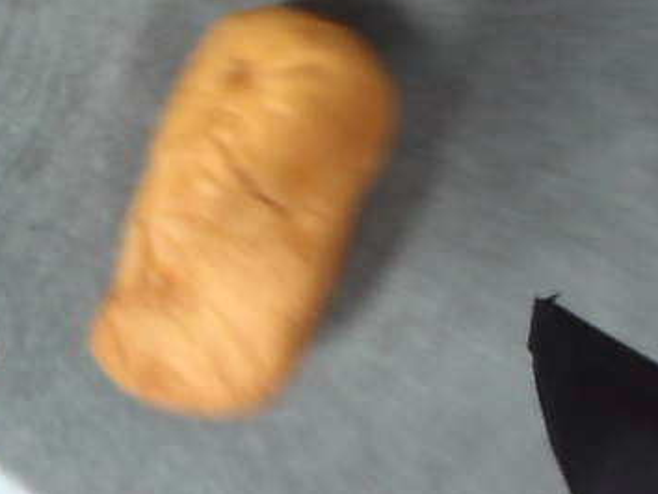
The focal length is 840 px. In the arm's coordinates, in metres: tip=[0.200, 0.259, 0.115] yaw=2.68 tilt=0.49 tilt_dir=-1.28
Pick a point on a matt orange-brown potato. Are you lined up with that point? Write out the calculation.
Matt orange-brown potato: at (274, 125)
Where the gripper would land: (376, 250)
Error right in the image: about -0.012 m
Error up in the image: about 0.030 m
Image right, in the arm's axes = (cos(yaw), sin(yaw)) = (cos(2.68), sin(2.68)) = (-0.895, 0.445)
Image up, in the arm's axes = (-sin(yaw), cos(yaw)) = (-0.445, -0.895)
Move = error right * image right + error up * image up = -0.012 * (-0.895, 0.445) + 0.030 * (-0.445, -0.895) = (-0.003, -0.032) m
Target = tip + move = (0.200, 0.259) + (-0.003, -0.032) = (0.197, 0.227) m
Length of the move = sqrt((-0.003)^2 + (-0.032)^2) = 0.032 m
Lined up (within 0.02 m)? 0.032 >= 0.02, so no
